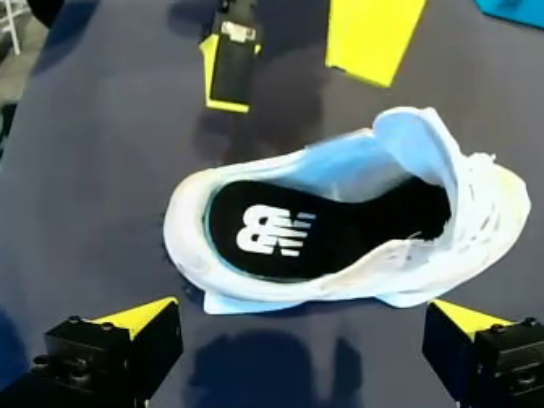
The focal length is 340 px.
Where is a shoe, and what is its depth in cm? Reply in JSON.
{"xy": [311, 229], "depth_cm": 22.0}
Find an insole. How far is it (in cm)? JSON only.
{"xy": [276, 232], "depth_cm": 20.3}
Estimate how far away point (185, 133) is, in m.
0.302
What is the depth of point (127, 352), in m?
0.072
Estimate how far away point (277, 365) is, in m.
0.234
